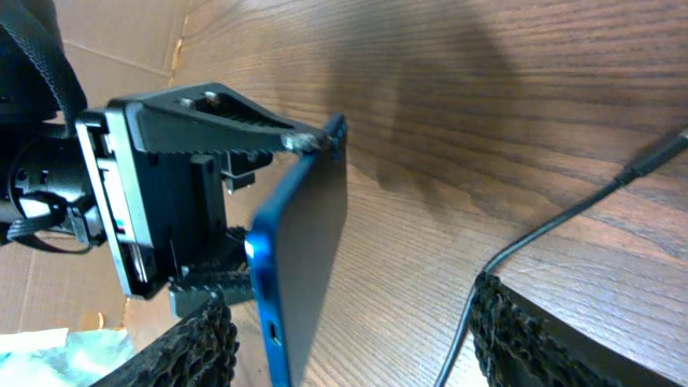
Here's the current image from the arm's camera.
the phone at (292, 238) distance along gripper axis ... 3.0cm
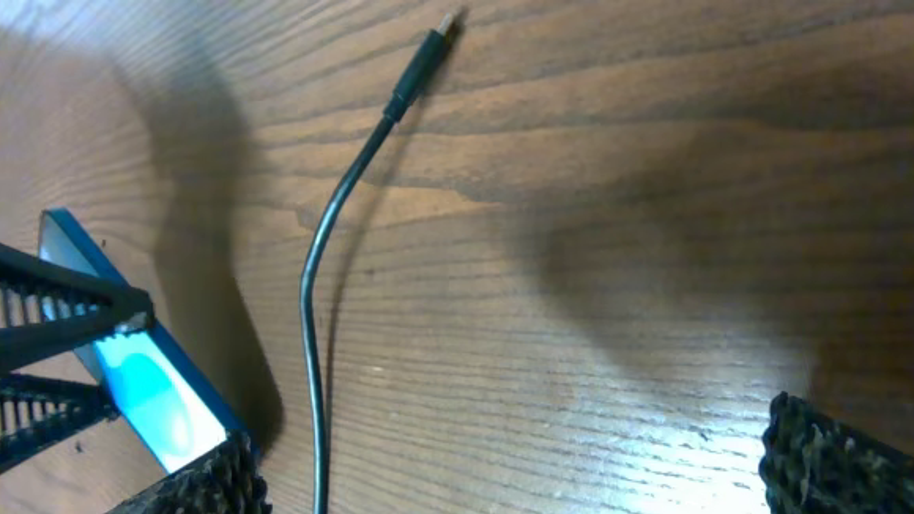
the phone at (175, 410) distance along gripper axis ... 11.1cm
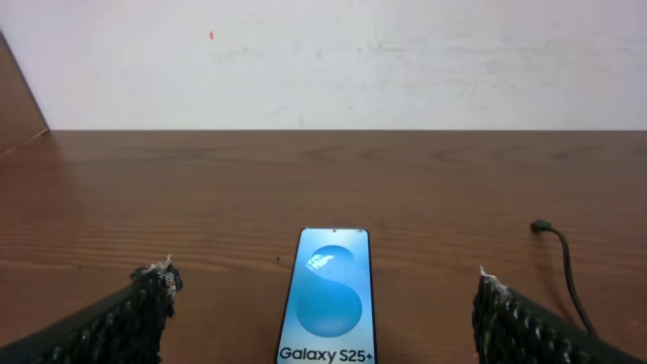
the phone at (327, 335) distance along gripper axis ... 10.7cm
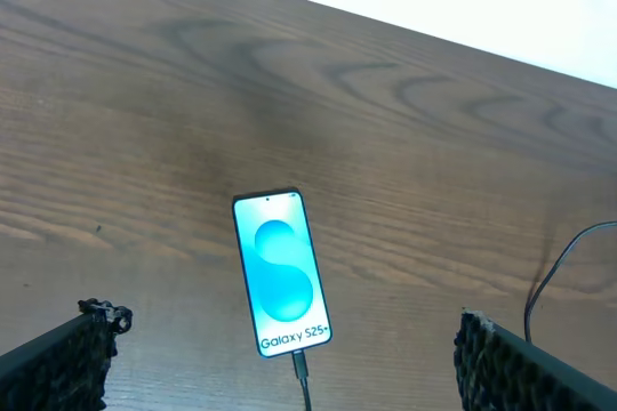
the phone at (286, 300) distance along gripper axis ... 21.9cm
